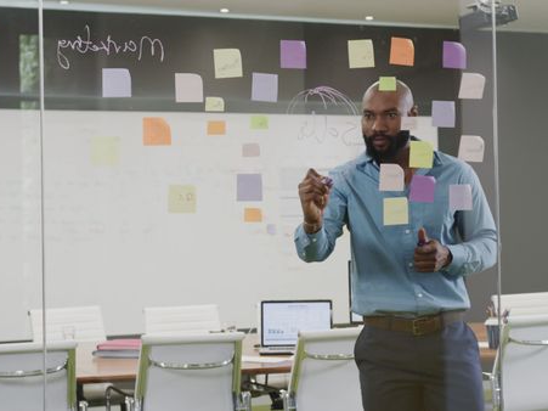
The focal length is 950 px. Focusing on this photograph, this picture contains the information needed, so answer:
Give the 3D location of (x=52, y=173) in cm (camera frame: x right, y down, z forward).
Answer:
(-84, -12, 358)

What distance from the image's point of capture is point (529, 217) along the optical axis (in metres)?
4.37

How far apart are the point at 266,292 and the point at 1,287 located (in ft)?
3.38

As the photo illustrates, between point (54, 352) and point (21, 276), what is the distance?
0.32m

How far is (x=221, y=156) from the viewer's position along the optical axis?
12.2ft

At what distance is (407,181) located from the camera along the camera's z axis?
147 inches

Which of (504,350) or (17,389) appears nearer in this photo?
(17,389)

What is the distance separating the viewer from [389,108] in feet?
12.5

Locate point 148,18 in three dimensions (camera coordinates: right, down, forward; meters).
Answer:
(-0.49, -0.72, 3.68)

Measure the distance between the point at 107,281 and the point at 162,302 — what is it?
0.76 ft

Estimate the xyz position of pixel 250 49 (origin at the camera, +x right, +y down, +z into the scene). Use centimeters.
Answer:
(-9, -62, 375)

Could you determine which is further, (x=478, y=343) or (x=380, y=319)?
(x=478, y=343)

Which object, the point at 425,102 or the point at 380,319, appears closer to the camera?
the point at 380,319

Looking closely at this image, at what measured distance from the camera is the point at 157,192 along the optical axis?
368 cm

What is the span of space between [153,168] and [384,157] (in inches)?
35.7

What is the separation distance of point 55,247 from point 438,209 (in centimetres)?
148

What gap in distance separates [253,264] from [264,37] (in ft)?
3.00

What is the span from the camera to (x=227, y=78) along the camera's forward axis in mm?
3702

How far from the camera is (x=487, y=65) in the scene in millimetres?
4207

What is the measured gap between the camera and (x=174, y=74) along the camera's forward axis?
12.0 ft

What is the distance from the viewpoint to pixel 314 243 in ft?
11.6
